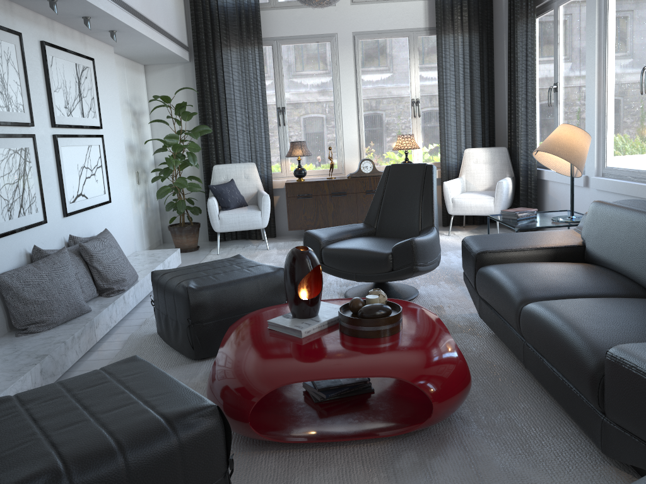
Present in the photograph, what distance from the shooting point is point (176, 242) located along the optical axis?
215 inches

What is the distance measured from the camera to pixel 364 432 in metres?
1.91

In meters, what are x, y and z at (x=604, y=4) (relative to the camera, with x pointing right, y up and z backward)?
(2.01, 1.54, -3.99)

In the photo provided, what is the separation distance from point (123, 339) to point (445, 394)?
77.4 inches

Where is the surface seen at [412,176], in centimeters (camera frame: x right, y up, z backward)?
(60, 29, -377)

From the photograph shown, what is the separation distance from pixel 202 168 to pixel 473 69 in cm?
300

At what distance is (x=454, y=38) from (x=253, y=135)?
2271 millimetres

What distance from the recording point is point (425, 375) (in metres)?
1.82

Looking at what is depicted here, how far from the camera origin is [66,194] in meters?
3.58

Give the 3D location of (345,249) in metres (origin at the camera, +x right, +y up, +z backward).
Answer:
(0.14, -0.18, -3.39)

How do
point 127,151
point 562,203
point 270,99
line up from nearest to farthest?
point 562,203, point 127,151, point 270,99

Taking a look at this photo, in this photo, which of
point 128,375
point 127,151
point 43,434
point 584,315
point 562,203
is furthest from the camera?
point 127,151

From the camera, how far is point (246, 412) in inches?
70.3

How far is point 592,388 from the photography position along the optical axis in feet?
5.45

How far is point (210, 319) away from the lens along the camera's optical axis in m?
2.70

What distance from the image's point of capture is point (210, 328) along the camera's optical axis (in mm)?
2710

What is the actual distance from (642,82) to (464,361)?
254 centimetres

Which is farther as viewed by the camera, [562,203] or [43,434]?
[562,203]

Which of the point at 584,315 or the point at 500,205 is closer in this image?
the point at 584,315

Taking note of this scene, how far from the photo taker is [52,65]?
351cm

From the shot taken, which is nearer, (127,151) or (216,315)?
(216,315)

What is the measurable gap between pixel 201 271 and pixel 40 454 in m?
1.71

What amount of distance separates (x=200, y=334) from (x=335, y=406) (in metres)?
0.86
